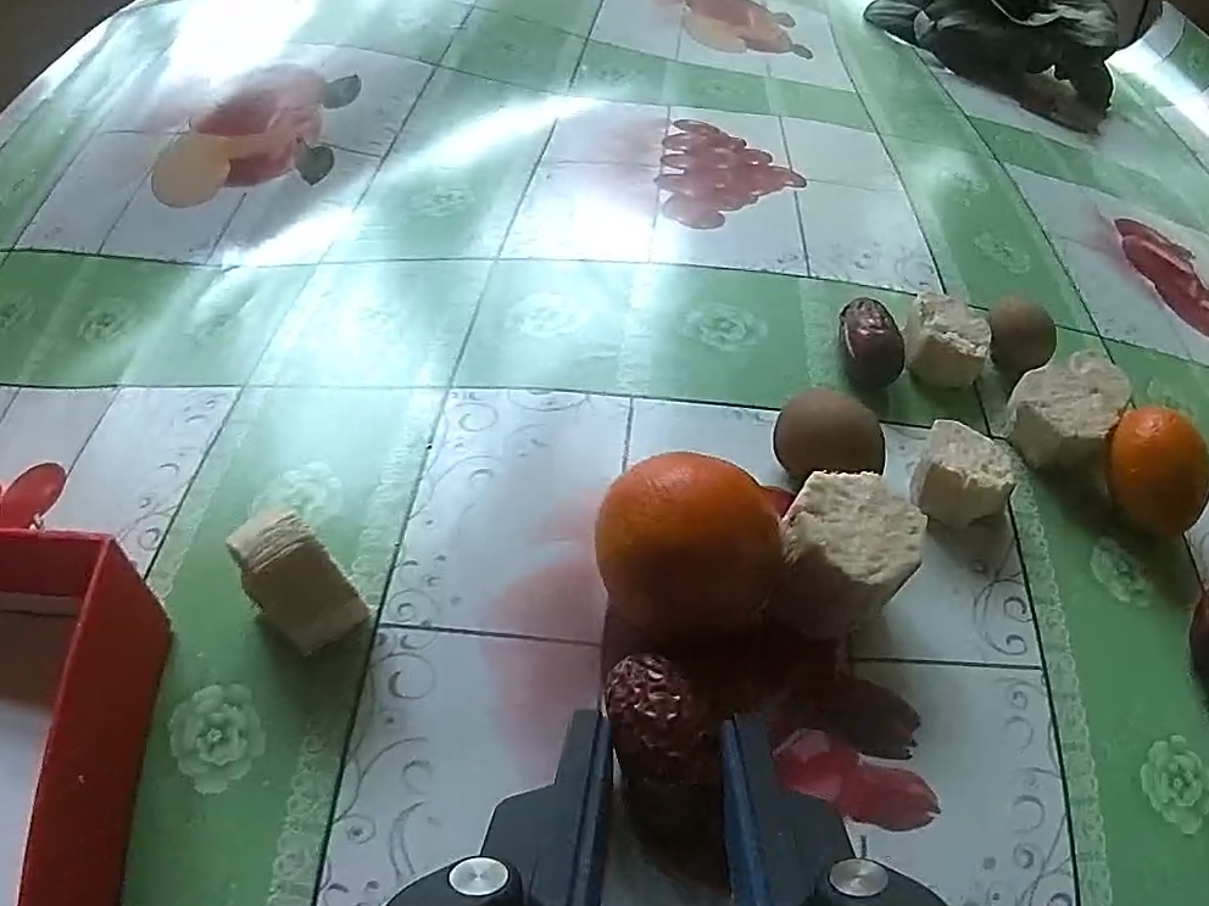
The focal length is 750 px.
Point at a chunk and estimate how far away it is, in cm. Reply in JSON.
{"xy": [850, 531], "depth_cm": 13.3}
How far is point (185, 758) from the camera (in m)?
0.12
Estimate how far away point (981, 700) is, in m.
0.14
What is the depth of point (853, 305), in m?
0.19
